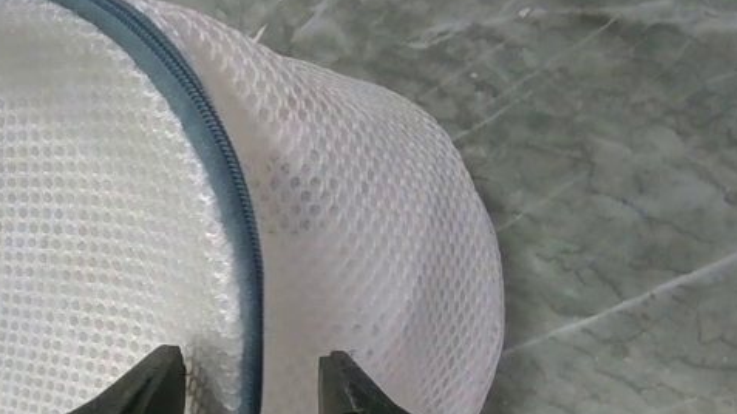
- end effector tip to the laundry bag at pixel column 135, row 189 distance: 5 cm
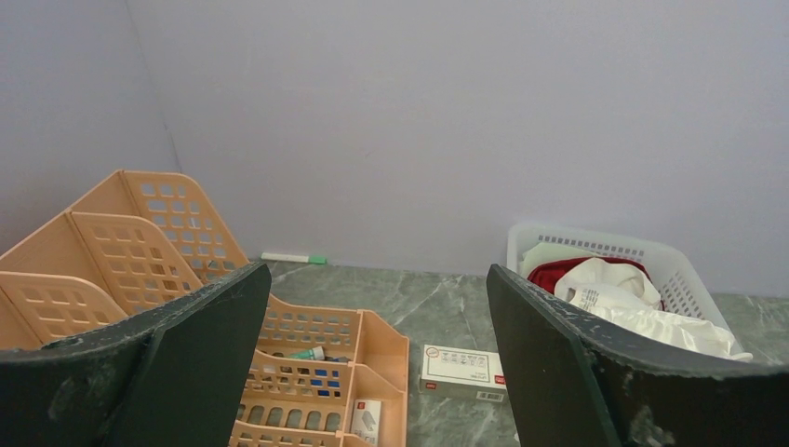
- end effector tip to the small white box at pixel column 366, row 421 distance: 35 cm
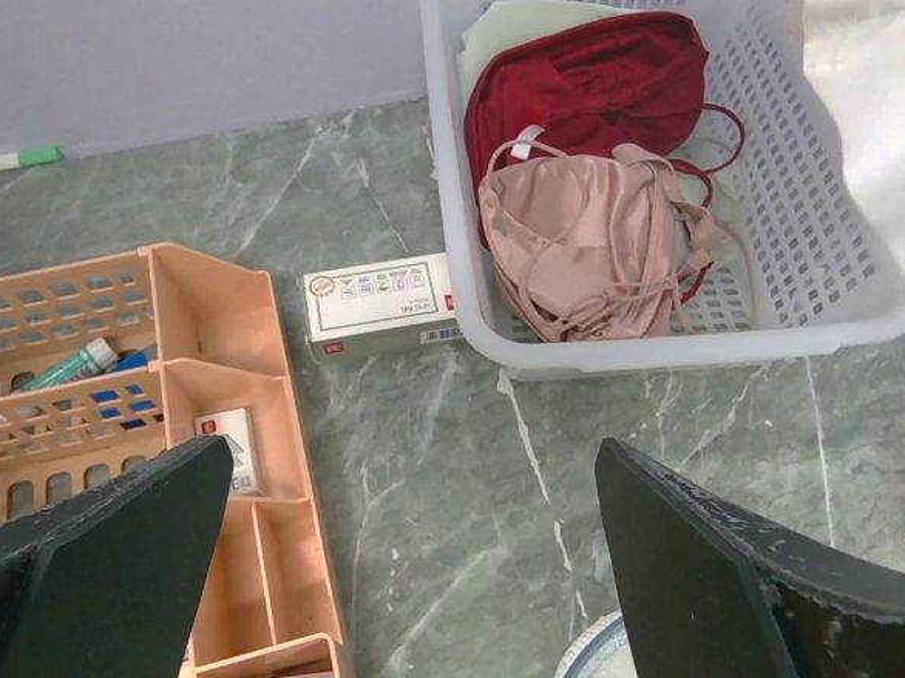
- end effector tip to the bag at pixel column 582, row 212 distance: 35 cm
